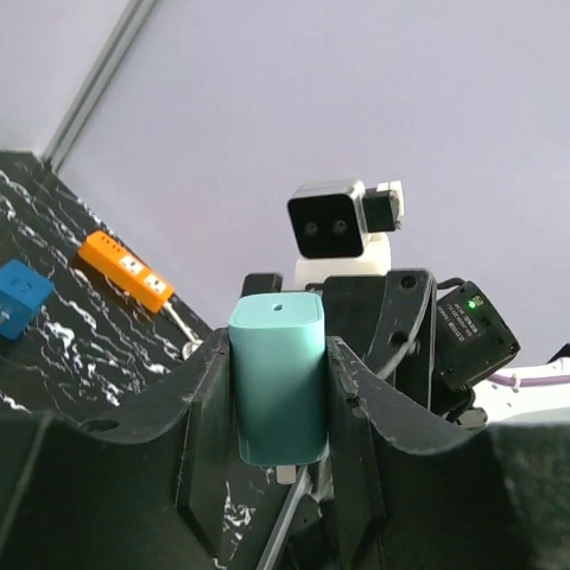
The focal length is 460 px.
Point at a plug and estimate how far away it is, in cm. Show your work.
Pixel: (278, 393)
Edges: (274, 293), (284, 464)
Size in pixels = √((284 − 274)² + (464 − 293)²) = 171 px
Real size ≈ 5.2 cm
Distance = focal length × real size ÷ size in pixels = 460 × 5.2 ÷ 171 = 14.0 cm
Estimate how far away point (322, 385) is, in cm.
12.9
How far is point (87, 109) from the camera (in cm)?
84.3
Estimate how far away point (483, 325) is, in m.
0.289
